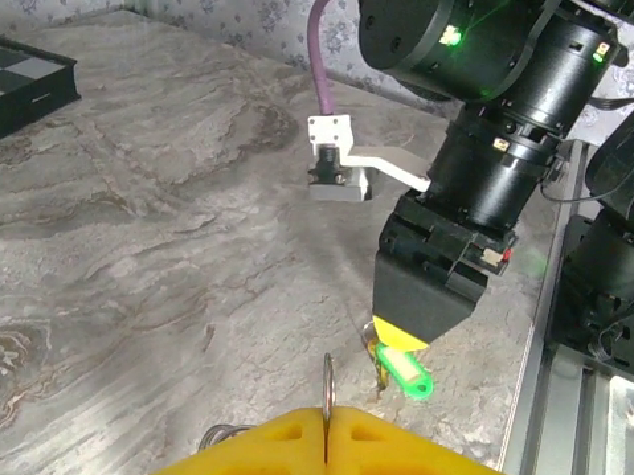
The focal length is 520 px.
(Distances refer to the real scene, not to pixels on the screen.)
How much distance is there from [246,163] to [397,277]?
28.5 cm

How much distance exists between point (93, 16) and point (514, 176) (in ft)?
2.527

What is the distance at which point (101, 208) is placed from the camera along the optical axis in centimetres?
43.1

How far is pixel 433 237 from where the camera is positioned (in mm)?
263

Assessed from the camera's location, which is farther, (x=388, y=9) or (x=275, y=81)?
(x=275, y=81)

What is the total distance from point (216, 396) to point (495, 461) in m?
0.171

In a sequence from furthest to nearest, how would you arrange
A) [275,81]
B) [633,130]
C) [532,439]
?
[275,81], [633,130], [532,439]

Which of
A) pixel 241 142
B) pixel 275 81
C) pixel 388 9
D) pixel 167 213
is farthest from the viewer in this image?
pixel 275 81

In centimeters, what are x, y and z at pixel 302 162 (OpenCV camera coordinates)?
(-1.5, -7.8, 53.7)

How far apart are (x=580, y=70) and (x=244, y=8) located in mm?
702

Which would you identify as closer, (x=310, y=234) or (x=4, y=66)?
(x=310, y=234)

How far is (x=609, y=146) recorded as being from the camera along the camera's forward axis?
1.225 feet

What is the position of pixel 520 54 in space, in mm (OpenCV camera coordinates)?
(87, -78, 221)

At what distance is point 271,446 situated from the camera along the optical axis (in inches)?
2.96

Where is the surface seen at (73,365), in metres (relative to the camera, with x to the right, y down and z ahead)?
(-0.148, 0.078, 0.312)

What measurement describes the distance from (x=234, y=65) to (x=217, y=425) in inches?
21.32

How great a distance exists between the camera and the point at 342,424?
0.082m

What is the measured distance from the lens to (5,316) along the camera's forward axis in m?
0.331

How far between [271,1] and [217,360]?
0.643m

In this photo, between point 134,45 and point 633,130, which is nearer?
point 633,130

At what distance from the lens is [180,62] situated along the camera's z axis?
2.268 ft

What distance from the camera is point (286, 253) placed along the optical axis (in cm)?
42.3

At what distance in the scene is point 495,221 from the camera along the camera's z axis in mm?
262
